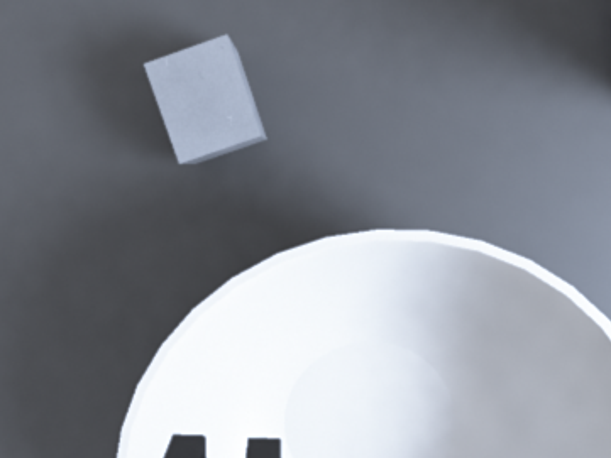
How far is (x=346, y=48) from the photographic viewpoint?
0.255 meters

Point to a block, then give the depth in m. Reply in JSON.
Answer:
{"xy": [205, 100], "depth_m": 0.221}

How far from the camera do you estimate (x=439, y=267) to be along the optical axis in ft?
0.754

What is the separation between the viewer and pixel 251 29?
0.254 m

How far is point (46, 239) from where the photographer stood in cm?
26.2

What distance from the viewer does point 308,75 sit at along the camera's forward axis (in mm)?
256

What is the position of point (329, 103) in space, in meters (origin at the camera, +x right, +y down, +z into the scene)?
(0.009, -0.050, 0.257)

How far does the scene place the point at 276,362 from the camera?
0.261m

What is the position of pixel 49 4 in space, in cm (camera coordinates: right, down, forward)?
(-10.2, -8.9, 25.2)

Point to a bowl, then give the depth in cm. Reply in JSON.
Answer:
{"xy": [420, 447], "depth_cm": 26.9}

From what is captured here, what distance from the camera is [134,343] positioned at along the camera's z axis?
26.7 cm

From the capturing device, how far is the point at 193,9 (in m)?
0.253
